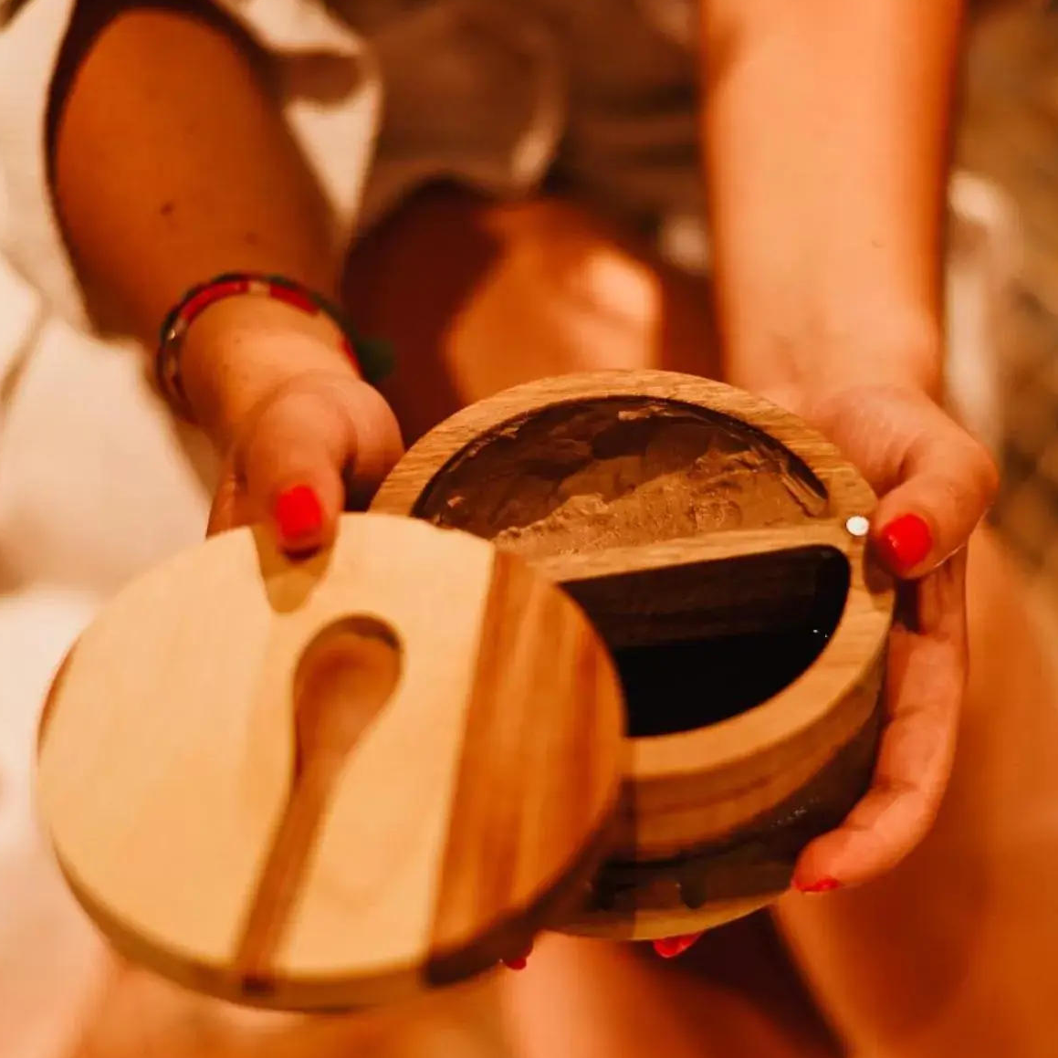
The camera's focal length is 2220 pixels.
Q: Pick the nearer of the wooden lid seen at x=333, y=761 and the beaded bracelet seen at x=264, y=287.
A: The wooden lid.
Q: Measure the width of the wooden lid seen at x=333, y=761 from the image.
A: About 10.4 cm.
